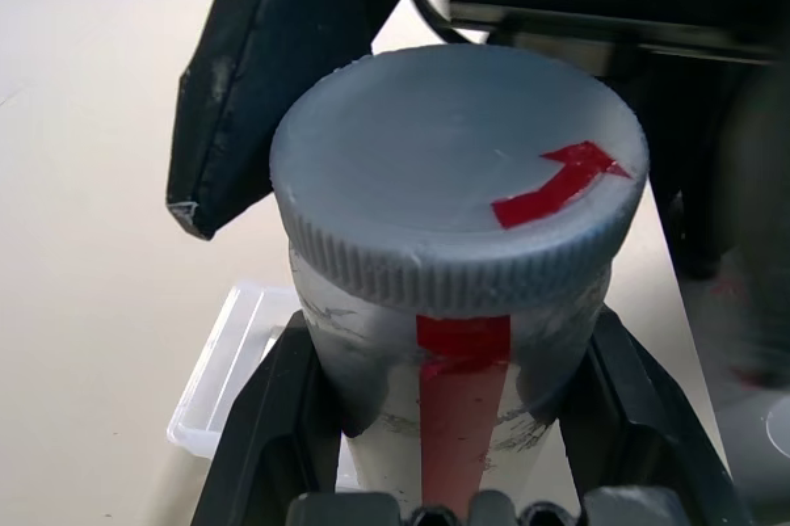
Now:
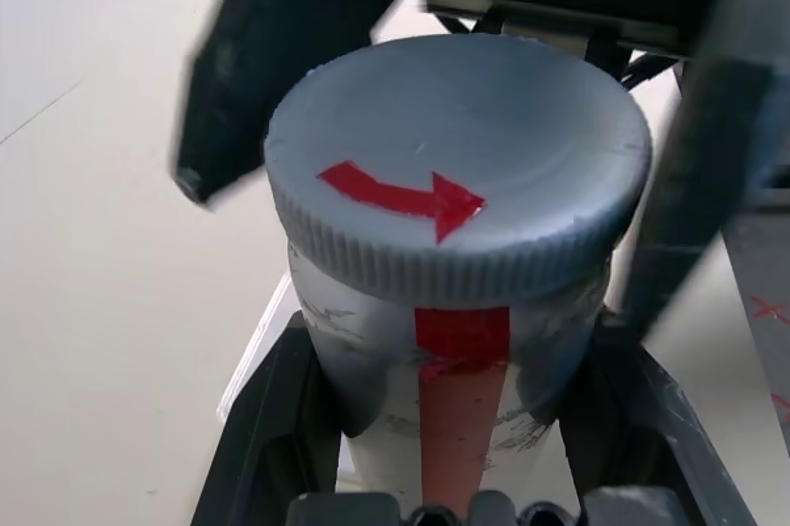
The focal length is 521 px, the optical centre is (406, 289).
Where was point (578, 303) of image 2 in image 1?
on the gripper
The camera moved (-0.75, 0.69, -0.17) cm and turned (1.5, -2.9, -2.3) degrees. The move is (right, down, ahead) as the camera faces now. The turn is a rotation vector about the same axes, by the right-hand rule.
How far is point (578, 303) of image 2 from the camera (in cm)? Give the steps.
In image 1: it moves with the camera, so can't triangulate
Estimated depth ≈ 7.2 cm
